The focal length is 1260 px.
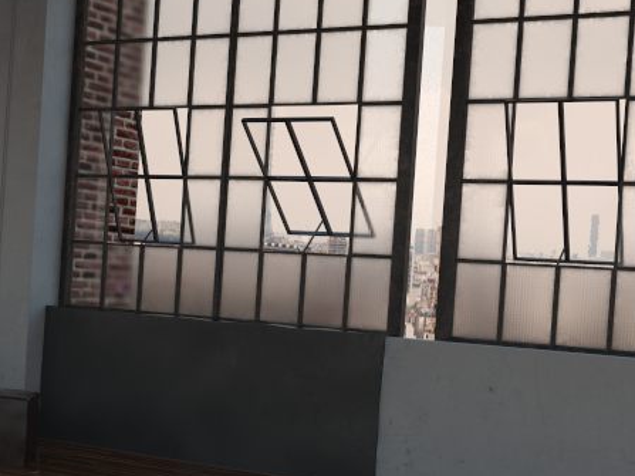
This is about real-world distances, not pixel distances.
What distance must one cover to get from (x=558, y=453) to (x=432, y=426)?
2.40 ft

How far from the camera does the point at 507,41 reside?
7.17m

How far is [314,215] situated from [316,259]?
38cm

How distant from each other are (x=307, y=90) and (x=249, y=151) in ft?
1.77

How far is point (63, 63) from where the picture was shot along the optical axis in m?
8.53

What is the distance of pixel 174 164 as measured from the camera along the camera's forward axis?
8160mm

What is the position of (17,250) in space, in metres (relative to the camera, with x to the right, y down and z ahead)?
(-2.01, 0.08, 8.37)

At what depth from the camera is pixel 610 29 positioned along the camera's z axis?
690 cm

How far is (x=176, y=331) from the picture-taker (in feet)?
26.0

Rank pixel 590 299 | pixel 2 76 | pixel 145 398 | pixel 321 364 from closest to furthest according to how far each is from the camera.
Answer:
pixel 590 299 → pixel 321 364 → pixel 145 398 → pixel 2 76

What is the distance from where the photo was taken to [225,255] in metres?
7.97

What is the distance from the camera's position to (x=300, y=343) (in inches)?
295

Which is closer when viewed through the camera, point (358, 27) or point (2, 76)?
point (358, 27)

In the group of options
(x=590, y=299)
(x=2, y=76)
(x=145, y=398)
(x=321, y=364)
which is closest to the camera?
(x=590, y=299)

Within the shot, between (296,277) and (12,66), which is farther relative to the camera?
(12,66)

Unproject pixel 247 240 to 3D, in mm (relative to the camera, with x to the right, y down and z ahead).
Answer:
(-438, 19, 7894)

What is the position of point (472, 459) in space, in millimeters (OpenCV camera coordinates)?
(853, 1224, 6947)

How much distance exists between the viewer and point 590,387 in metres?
6.67

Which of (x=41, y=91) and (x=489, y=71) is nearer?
(x=489, y=71)

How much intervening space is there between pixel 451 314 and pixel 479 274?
0.28 m

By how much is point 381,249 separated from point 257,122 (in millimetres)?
1055

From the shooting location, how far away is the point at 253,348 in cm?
764

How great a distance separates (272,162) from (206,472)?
1.92 m
